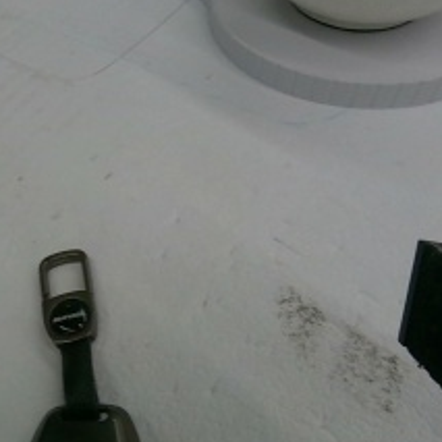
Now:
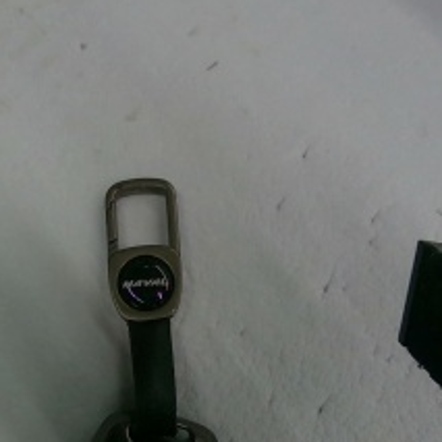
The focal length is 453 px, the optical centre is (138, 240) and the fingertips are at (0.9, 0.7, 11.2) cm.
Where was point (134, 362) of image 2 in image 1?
[64, 374]
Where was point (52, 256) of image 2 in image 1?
[4, 315]
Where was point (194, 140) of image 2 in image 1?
[99, 222]
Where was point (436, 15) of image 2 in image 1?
[252, 122]
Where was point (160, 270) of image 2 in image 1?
[79, 307]
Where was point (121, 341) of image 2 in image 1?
[56, 363]
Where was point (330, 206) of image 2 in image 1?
[200, 248]
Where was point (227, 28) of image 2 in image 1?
[116, 152]
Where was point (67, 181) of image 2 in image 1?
[12, 264]
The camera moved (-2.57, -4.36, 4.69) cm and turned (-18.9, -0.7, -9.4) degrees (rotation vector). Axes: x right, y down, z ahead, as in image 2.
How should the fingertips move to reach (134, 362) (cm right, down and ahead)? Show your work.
Match in image 1: (64, 374)
Lens distortion: small
Corrected for the turn = (64, 374) rotated by (18.9, 0.7, 9.4) degrees = (64, 209)
Disparity in y = 209 - 362 = -153 px
Pixels from centre = 209 - 240 = -31 px
Depth = (focal length * move down - pixels from centre * move ahead) / disparity = (453 * (-4.36) - (-31) * 4.69) / (-153) = (-1975.08 - (-145.39)) / (-153) = -1829.69 / (-153) = 12.0 cm
Right of the camera = (x - centre x) * depth / focal length = (134 - 138) * 12.0 / 453 = -0.1 cm
Down from the camera = (y - centre y) * depth / focal length = (362 - 240) * 12.0 / 453 = 3.2 cm
From the fingertips = (right, down, depth) - fingertips = (-0.1, 3.2, 12.0) - (0.9, 0.7, 11.2) = (-1.0, 2.5, 0.8) cm
Would the fingertips close on that exact spot? no
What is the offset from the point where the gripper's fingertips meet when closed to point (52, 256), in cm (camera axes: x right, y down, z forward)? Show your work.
Match in image 1: (4, 315)
Lens distortion: small
Corrected for the turn = (4, 315) rotated by (18.9, 0.7, 9.4) degrees = (11, 142)
Disparity in y = 142 - 256 = -114 px
Pixels from centre = 142 - 240 = -98 px
Depth = (focal length * move down - pixels from centre * move ahead) / disparity = (453 * (-4.36) - (-98) * 4.69) / (-114) = (-1975.08 - (-459.62)) / (-114) = -1515.46 / (-114) = 13.3 cm
Right of the camera = (x - centre x) * depth / focal length = (52 - 138) * 13.3 / 453 = -2.5 cm
Down from the camera = (y - centre y) * depth / focal length = (256 - 240) * 13.3 / 453 = 0.5 cm
From the fingertips = (right, down, depth) - fingertips = (-2.5, 0.5, 13.3) - (0.9, 0.7, 11.2) = (-3.4, -0.2, 2.1) cm
Would the fingertips close on that exact spot? no
